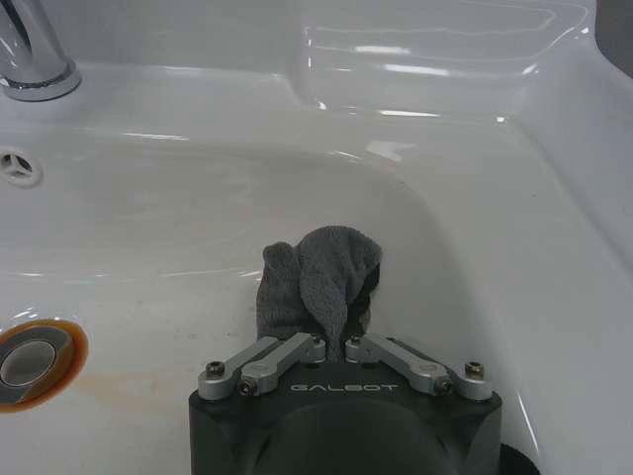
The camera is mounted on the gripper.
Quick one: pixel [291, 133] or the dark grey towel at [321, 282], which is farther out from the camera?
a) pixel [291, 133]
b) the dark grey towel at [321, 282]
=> a
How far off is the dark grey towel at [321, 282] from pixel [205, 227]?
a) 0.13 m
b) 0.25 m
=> a
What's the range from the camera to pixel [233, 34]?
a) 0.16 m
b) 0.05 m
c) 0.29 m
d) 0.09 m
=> c
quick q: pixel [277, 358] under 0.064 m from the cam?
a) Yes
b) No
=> b
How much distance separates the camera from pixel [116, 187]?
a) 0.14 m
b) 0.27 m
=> b
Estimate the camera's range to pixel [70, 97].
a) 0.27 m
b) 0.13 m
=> a
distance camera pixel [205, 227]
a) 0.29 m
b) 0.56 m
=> a
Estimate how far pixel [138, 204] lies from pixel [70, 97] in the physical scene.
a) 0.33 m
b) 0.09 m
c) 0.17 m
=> b
